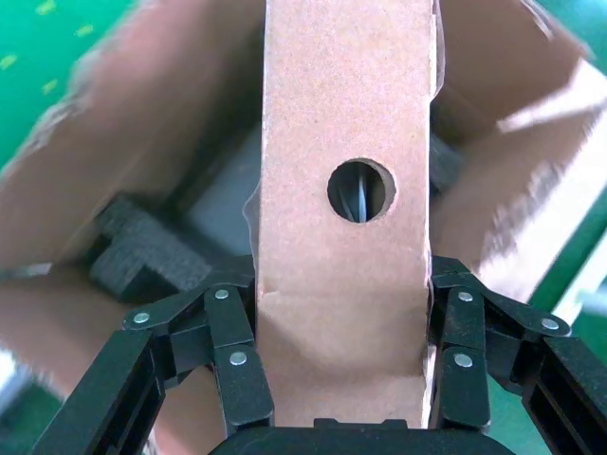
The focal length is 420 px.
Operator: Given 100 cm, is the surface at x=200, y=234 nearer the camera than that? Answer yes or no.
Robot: yes
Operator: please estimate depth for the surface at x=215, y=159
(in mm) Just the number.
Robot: 503
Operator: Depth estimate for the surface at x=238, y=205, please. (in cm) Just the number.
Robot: 51.0
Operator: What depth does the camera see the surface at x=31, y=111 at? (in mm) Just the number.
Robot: 489
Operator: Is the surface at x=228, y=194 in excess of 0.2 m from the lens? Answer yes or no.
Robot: yes
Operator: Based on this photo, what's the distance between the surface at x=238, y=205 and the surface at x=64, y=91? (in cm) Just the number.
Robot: 24.1
